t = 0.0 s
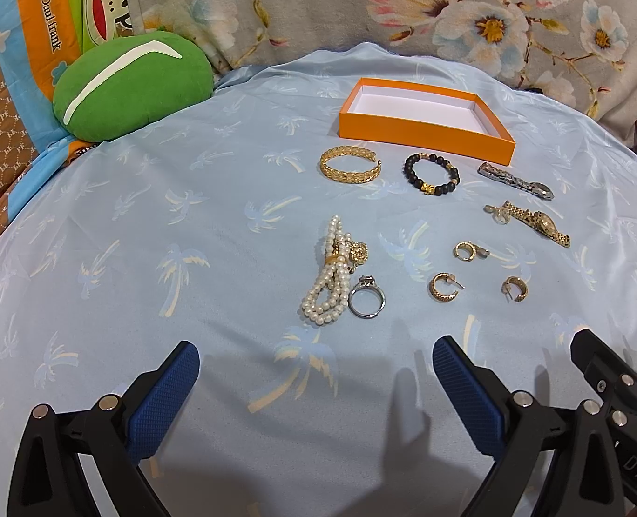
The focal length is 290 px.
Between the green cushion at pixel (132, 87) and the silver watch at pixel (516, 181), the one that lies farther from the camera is the green cushion.
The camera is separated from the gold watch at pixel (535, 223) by 19.3 cm.
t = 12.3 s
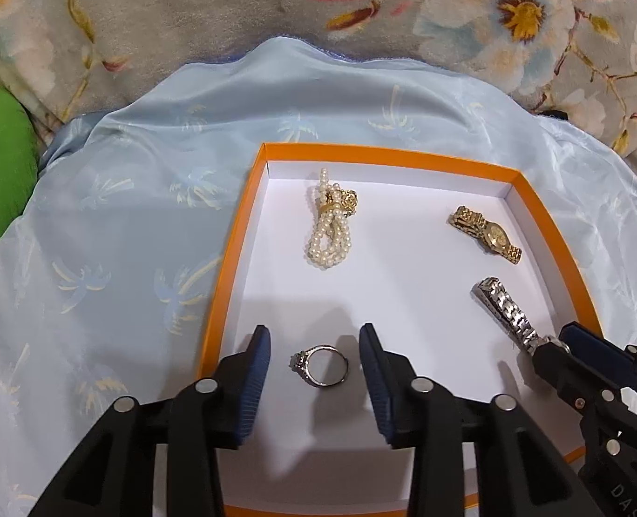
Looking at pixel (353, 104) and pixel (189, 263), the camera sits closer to pixel (189, 263).
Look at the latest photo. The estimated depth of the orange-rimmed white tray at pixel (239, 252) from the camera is 14.1 cm.
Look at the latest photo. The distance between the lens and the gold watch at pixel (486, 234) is 16.9 cm.
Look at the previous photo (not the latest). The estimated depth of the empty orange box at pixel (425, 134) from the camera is 27.6 cm.
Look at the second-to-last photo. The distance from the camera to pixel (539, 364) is 11.7 cm.
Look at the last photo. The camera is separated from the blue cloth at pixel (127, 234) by 16.5 cm.
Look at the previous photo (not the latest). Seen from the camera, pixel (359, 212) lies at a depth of 20.9 cm.
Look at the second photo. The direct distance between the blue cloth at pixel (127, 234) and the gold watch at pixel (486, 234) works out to 24.4 cm.
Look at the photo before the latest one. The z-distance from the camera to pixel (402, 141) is 29.0 cm.
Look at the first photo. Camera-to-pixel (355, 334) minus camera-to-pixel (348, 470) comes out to 4.6 cm.
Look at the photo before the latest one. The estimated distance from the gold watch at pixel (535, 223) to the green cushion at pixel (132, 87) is 63.6 cm.
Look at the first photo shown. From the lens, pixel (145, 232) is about 20.5 cm away.
